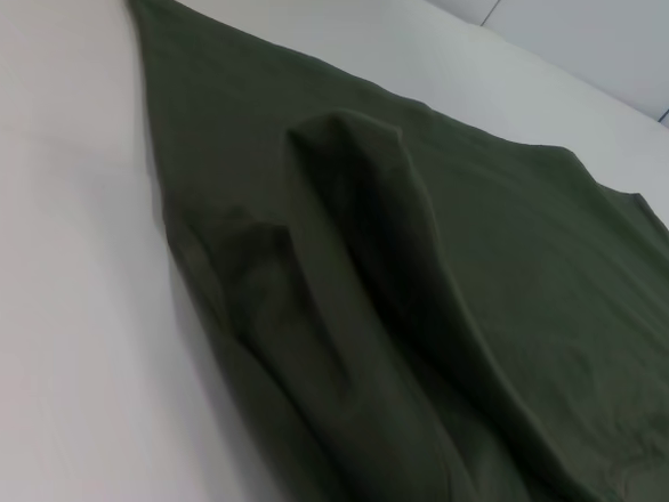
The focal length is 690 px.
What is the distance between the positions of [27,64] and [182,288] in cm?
14.4

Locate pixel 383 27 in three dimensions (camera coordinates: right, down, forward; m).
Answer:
(0.048, -0.221, 0.691)

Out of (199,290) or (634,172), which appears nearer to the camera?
(199,290)

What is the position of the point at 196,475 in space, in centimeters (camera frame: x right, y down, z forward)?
(-4.2, 6.8, 21.2)

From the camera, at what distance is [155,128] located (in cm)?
34.0

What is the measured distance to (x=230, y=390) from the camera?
243 millimetres

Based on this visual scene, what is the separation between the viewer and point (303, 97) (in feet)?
1.51

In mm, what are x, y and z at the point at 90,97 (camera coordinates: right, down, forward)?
(-117, -74, 333)

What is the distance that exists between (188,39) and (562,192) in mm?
335

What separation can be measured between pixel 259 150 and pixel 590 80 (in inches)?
32.18

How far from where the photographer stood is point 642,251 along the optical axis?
0.59 metres

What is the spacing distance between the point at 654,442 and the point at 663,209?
436mm

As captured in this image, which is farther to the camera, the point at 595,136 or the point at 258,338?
the point at 595,136

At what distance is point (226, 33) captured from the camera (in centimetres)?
46.9

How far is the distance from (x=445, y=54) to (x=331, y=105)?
1.028 feet

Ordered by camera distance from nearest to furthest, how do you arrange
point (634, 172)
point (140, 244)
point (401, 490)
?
point (401, 490)
point (140, 244)
point (634, 172)

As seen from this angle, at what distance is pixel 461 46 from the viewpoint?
0.81 m

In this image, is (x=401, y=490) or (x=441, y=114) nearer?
(x=401, y=490)

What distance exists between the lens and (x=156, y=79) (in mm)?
376

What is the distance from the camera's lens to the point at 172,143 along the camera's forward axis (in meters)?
0.34

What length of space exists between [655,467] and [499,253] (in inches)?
5.84

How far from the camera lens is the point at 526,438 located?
0.30m

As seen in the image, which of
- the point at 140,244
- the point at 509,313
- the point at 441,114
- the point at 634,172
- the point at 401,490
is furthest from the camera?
the point at 634,172
